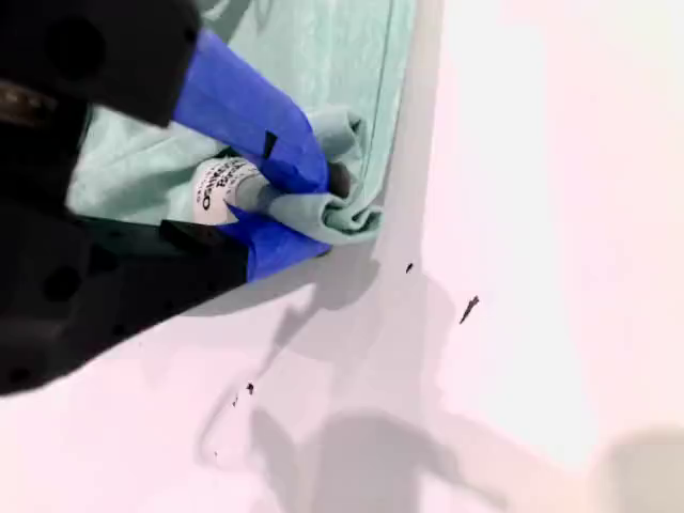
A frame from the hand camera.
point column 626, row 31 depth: 9.3 cm
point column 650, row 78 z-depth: 9.0 cm
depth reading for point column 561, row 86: 9.8 cm
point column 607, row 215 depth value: 9.0 cm
